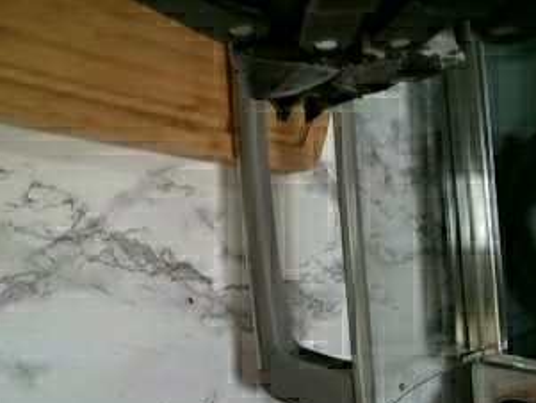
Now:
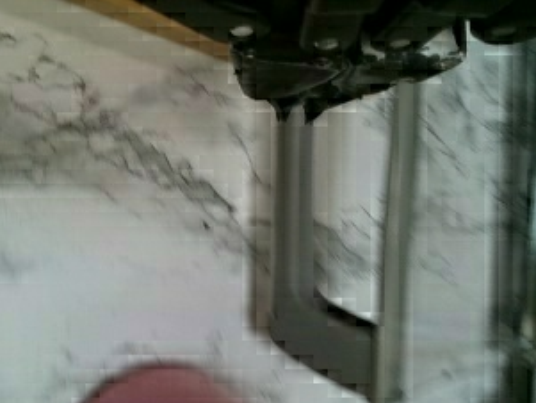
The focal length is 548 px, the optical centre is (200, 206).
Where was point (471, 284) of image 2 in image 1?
[408, 305]
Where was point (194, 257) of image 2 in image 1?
[184, 331]
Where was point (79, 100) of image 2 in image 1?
[69, 214]
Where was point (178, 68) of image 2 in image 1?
[150, 171]
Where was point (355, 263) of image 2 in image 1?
[315, 306]
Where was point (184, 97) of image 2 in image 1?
[157, 194]
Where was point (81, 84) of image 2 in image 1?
[69, 200]
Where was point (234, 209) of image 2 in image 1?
[211, 281]
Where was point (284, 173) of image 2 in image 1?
[253, 250]
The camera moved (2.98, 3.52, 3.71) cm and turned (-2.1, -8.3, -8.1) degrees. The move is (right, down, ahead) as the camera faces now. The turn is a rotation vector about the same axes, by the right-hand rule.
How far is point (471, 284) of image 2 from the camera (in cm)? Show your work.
In image 1: (408, 305)
Lens distortion: small
With the camera's turn undone = (408, 305) rotated by (2.1, 8.3, 8.1) degrees = (486, 326)
Disparity in y = 326 − 284 = 42 px
Pixels from centre = 326 − 206 = 120 px
Depth = (focal length × move down − pixels from centre × move ahead) / disparity = (548 × 3.52 − 120 × 3.71) / 42 = (1928.96 − 445.2) / 42 = 1483.76 / 42 = 35.3 cm
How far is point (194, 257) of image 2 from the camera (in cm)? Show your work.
In image 1: (184, 331)
Lens distortion: small
With the camera's turn undone = (184, 331) rotated by (2.1, 8.3, 8.1) degrees = (247, 313)
Disparity in y = 313 − 257 = 56 px
Pixels from centre = 313 − 206 = 107 px
Depth = (focal length × move down − pixels from centre × move ahead) / disparity = (548 × 3.52 − 107 × 3.71) / 56 = (1928.96 − 396.97) / 56 = 1531.99 / 56 = 27.4 cm
